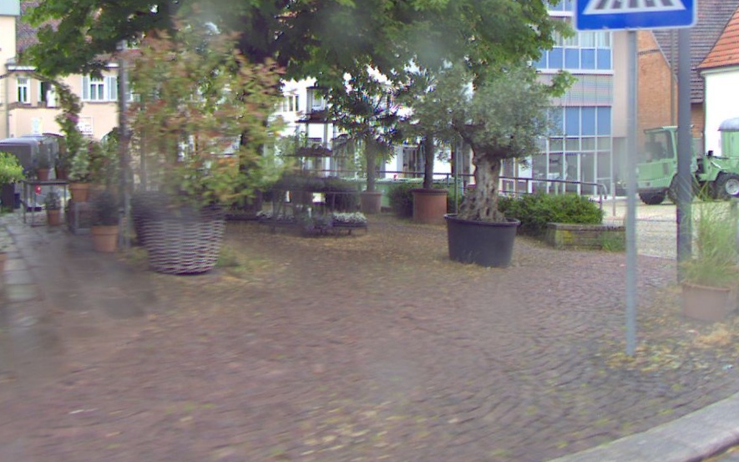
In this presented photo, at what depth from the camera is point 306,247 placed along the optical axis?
997cm

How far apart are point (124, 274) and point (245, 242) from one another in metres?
2.78

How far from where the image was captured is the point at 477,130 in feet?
34.3

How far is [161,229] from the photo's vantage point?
7.38 m

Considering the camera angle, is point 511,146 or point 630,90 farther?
point 630,90

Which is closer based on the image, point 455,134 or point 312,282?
point 312,282

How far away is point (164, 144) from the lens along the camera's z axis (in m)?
7.41

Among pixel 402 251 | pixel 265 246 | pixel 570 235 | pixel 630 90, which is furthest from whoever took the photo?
pixel 630 90

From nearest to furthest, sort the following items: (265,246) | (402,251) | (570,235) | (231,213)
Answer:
(265,246), (402,251), (570,235), (231,213)

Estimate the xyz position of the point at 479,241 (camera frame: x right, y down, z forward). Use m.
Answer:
(1.33, 0.11, 10.66)

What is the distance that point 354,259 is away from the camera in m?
9.40

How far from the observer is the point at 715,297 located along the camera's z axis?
7615 millimetres

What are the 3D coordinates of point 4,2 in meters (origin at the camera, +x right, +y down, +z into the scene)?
(-20.24, -12.11, 42.36)

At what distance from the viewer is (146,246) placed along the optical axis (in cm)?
757

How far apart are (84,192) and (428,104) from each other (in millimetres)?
4652

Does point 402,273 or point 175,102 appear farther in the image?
point 402,273

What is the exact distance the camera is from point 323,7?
41.7ft

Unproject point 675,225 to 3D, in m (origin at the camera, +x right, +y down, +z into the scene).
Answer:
(2.79, -0.08, 8.25)

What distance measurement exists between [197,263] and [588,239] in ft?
25.9

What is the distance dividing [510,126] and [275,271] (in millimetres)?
3903

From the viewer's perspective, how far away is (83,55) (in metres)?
12.4

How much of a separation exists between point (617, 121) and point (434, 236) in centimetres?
3723

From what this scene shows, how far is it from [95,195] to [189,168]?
2.04 metres
